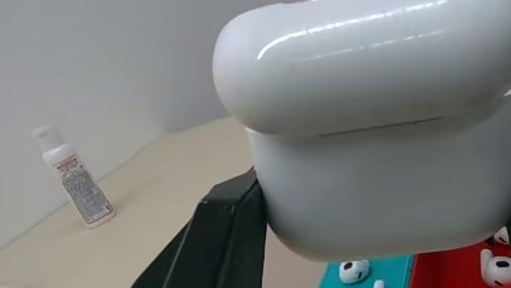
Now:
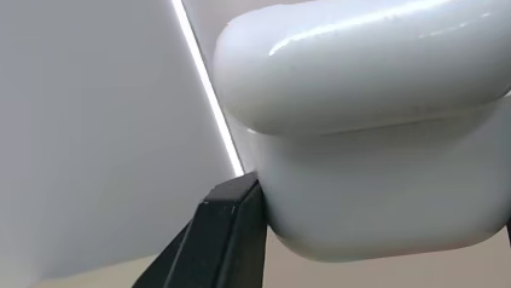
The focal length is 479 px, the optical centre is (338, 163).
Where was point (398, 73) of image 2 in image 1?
moved
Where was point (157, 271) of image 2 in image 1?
on the gripper
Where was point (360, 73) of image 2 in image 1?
moved
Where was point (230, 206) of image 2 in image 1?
on the gripper
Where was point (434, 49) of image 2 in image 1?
moved
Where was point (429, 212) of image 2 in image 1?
moved
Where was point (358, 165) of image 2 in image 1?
moved
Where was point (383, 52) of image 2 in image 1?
moved
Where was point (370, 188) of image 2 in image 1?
moved
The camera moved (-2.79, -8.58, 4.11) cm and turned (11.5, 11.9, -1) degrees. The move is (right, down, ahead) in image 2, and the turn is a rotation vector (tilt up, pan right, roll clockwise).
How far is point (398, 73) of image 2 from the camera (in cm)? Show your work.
Same point in image 1: it moved, so can't triangulate
Estimated depth ~ 6.9 cm
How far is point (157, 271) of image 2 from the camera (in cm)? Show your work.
Same point in image 1: it moves with the camera, so can't triangulate
Estimated depth ~ 6.5 cm
